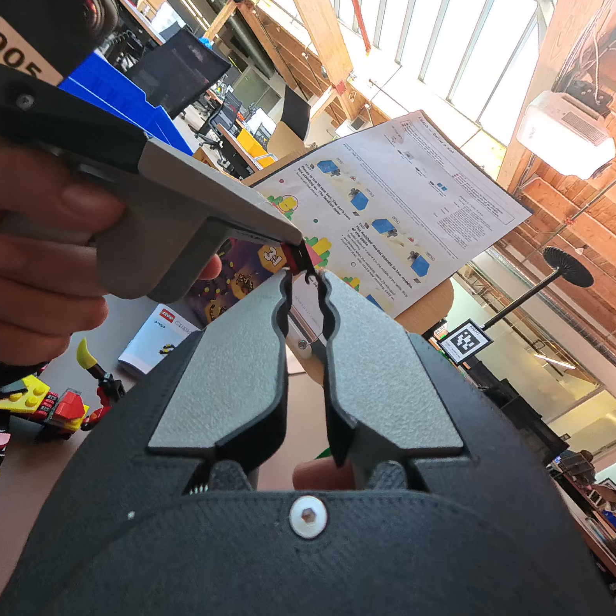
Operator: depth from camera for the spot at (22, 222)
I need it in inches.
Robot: 4.8 inches
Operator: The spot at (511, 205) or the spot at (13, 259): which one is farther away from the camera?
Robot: the spot at (511, 205)
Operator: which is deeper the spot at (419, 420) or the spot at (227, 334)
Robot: the spot at (227, 334)
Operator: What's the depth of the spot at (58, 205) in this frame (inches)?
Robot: 4.2 inches
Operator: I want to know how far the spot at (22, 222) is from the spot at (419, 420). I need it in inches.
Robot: 6.3 inches
